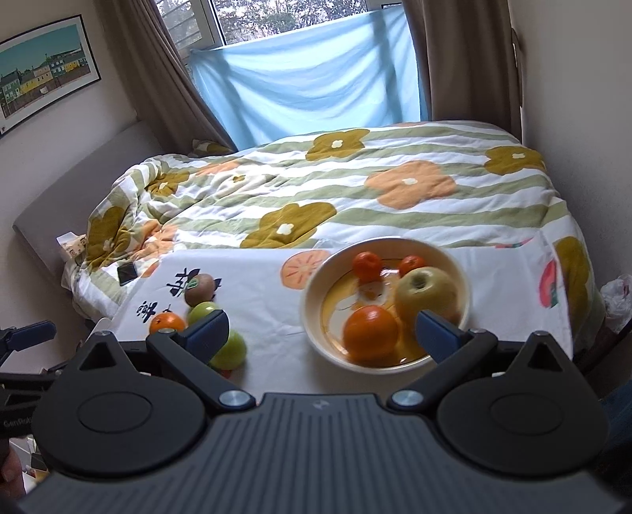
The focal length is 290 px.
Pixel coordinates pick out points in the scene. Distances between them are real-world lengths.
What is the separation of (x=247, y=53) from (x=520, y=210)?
1.561 meters

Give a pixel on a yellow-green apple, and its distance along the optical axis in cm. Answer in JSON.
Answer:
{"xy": [428, 295], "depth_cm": 27.2}

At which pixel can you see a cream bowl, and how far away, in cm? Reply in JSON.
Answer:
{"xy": [311, 316], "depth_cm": 34.0}

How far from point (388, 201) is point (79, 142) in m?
1.585

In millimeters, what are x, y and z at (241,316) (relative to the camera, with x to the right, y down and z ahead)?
(-110, 102, 397)

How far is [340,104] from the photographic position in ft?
4.940

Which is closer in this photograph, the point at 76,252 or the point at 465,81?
the point at 76,252

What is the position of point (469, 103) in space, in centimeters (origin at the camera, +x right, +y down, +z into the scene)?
(73.2, -68.4, 118.5)

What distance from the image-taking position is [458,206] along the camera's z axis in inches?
28.98

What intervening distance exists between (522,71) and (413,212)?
97.0cm

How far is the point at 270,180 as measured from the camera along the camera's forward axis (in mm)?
1154

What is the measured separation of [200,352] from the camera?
0.097m

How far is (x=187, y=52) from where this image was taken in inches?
54.94

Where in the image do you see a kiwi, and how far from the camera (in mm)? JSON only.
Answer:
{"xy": [199, 289], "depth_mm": 415}

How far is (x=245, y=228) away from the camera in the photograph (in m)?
0.946

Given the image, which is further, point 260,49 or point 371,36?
point 260,49

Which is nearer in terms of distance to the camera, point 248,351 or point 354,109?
point 248,351

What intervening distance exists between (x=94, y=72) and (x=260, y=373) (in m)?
1.900

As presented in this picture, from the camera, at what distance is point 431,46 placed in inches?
40.96

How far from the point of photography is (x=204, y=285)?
1.388 feet
